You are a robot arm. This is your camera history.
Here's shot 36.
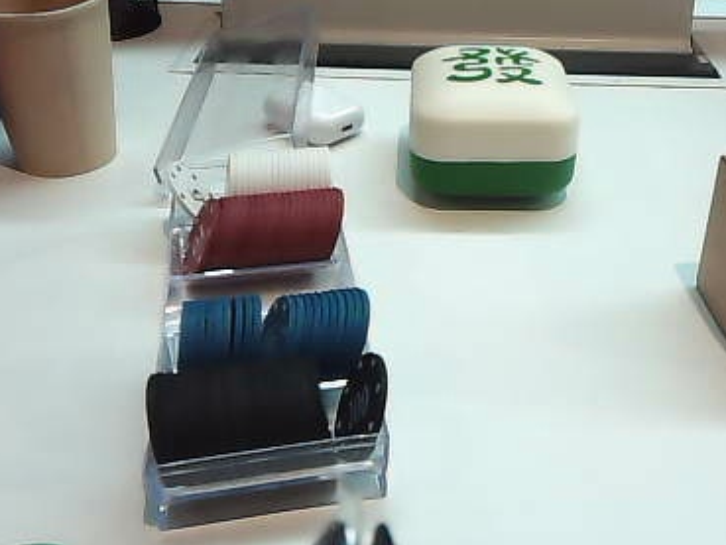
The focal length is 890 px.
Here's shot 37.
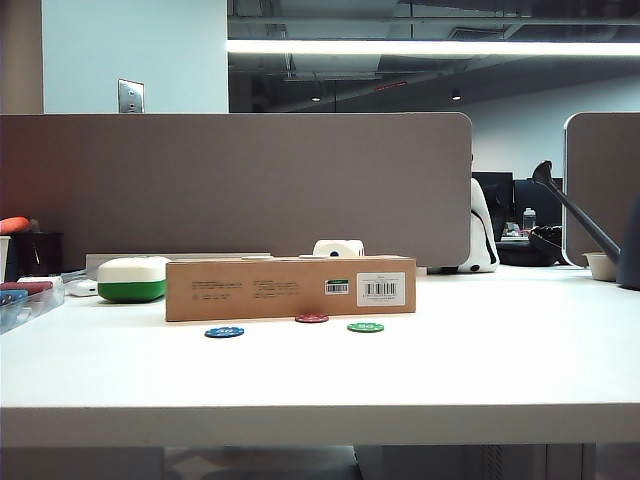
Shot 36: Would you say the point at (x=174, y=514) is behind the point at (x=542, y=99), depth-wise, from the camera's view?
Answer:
No.
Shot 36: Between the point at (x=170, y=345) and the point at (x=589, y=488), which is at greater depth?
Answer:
The point at (x=170, y=345).
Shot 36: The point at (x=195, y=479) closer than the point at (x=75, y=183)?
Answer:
Yes.
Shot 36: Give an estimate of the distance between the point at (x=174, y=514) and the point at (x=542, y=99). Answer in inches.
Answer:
~10.1 inches.
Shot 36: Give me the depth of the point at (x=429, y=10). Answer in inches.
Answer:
~27.1 inches.
